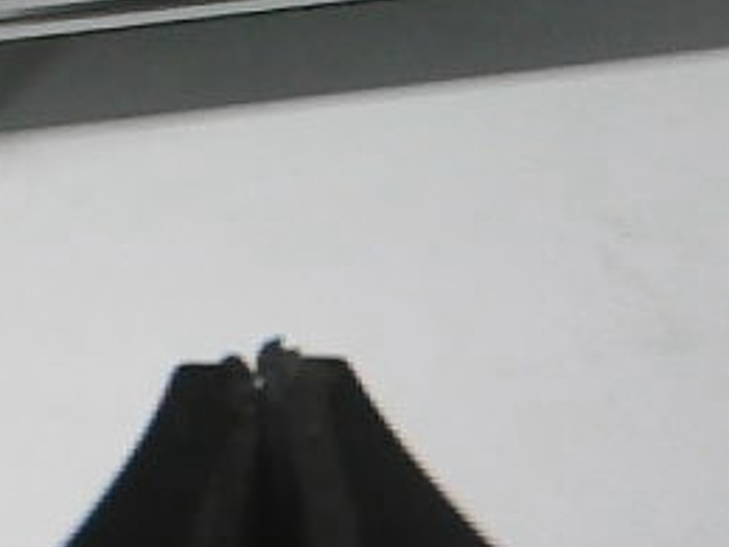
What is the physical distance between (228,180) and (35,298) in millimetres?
59

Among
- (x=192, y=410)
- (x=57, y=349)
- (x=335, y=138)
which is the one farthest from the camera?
(x=335, y=138)

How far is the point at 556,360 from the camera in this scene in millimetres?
357

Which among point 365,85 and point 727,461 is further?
point 365,85

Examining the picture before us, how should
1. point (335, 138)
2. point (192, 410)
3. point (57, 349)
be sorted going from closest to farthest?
point (192, 410) < point (57, 349) < point (335, 138)

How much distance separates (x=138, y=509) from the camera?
8.6cm

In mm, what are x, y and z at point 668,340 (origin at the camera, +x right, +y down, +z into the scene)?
(76, 16, 361)

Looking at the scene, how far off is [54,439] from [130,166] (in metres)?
0.075

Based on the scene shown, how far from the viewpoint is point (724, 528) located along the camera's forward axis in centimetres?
34.6

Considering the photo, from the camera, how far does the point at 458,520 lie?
3.46 inches

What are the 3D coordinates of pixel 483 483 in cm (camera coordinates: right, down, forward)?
(2.8, 5.0, 34.4)

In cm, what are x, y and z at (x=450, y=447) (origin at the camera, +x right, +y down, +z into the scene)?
(2.1, 4.2, 34.7)

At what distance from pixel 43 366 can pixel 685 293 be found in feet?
0.541

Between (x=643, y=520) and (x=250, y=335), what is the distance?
10.4 centimetres

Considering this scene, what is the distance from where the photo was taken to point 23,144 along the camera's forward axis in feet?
1.195

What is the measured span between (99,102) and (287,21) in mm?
58

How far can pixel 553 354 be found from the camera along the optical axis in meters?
0.357

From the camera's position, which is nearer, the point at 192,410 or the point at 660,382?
the point at 192,410

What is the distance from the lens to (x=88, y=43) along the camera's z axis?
1.235 feet

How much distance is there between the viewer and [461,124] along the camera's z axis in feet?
1.239

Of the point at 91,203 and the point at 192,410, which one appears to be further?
the point at 91,203

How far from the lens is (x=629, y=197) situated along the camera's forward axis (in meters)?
0.374
